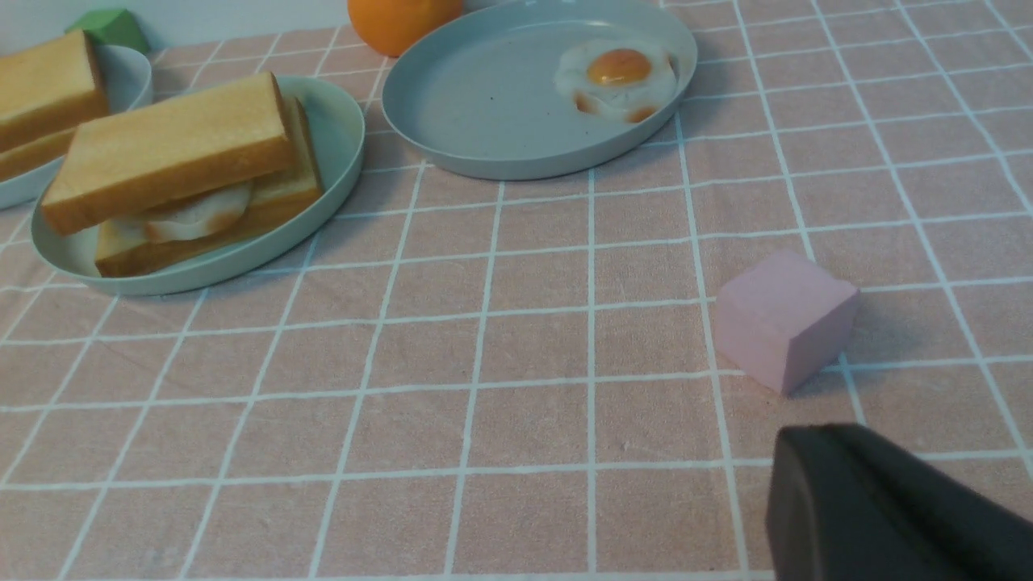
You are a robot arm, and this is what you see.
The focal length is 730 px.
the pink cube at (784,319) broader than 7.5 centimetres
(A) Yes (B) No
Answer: B
